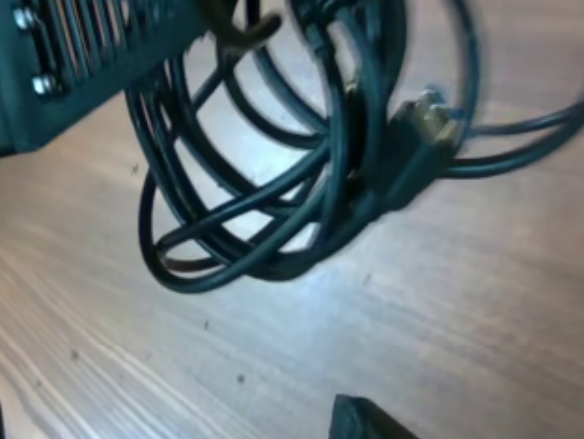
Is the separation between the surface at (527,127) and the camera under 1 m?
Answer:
Yes
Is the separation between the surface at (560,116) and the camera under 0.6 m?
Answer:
Yes
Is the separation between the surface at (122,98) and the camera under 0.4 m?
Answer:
No
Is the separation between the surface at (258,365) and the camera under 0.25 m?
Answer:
No
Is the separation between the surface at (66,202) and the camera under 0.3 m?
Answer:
No
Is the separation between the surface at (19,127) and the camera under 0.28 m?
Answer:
Yes
